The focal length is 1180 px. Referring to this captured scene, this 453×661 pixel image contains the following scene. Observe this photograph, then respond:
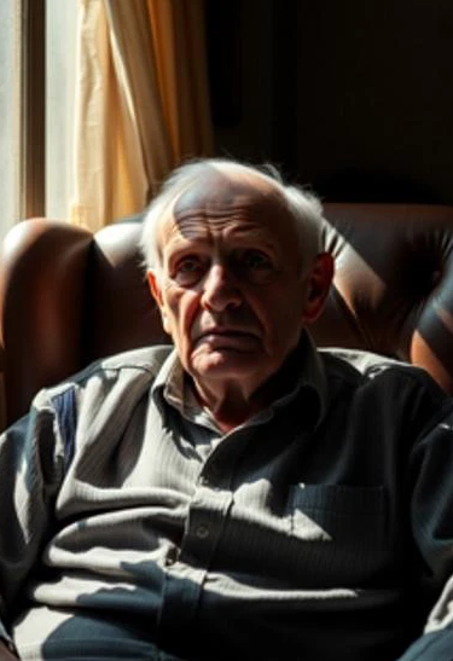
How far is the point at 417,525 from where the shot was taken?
152 centimetres

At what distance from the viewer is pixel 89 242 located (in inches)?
81.2

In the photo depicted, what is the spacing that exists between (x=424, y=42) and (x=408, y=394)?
1812mm

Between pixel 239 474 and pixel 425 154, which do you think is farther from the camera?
pixel 425 154

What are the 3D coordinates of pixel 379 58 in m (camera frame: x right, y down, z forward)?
(0.42, -0.75, 3.27)

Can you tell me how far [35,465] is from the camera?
163 centimetres

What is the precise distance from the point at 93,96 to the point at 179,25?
320 millimetres

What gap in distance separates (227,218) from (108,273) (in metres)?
0.43

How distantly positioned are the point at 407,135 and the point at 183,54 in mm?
766

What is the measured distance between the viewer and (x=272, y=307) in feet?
5.39

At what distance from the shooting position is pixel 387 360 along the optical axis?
1.70 metres

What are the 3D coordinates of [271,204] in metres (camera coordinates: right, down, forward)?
(0.06, -0.18, 1.66)

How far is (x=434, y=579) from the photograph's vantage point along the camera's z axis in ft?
4.94

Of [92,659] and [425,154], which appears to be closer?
[92,659]

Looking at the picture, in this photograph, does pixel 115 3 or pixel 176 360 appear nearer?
pixel 176 360

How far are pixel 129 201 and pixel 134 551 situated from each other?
4.15 feet

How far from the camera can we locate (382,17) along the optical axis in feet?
10.7

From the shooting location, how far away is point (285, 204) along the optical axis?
5.49 ft

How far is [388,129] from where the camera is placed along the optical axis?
329cm

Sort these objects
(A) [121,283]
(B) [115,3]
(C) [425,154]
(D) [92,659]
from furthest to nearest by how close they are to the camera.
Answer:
(C) [425,154]
(B) [115,3]
(A) [121,283]
(D) [92,659]

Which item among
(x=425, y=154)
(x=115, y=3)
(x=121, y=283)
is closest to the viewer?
(x=121, y=283)

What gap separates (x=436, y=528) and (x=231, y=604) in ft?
0.90

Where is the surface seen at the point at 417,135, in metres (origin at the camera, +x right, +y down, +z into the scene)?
(0.52, -0.53, 3.24)
